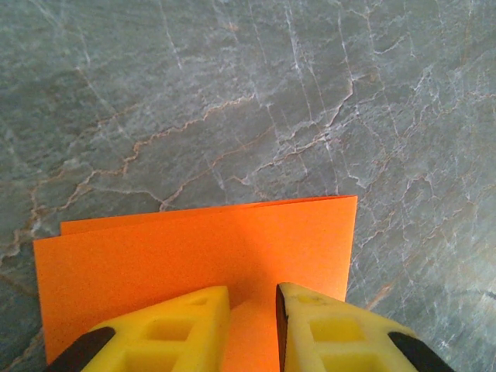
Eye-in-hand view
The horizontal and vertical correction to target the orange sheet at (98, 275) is 0.04 m to the left and 0.02 m up.
